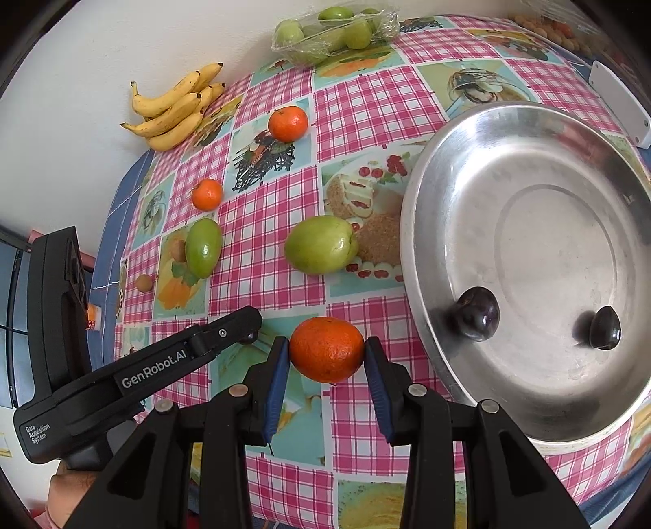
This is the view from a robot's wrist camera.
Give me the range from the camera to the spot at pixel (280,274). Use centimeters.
19.7
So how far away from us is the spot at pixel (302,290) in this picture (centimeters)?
18.6
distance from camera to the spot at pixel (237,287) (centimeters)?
21.4
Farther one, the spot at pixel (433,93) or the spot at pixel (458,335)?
spot at pixel (433,93)
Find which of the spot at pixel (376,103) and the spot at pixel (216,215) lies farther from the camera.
spot at pixel (216,215)
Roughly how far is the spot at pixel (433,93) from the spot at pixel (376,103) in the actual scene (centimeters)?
5.9
